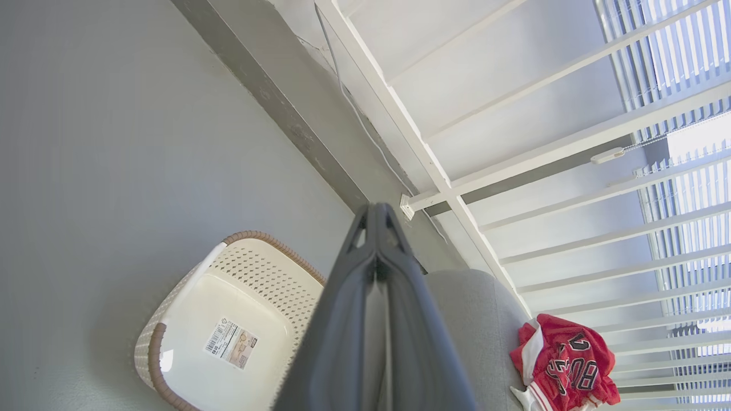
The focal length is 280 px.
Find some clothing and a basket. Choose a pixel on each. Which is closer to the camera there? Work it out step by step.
Clothing: pixel (562, 357), depth ≈ 50.1 cm
Basket: pixel (219, 338), depth ≈ 45.0 cm
Compare the depths: 45.0 < 50.1
Closer to the camera: basket
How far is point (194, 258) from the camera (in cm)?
46.3
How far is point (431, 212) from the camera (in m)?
1.20
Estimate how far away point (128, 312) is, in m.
0.37
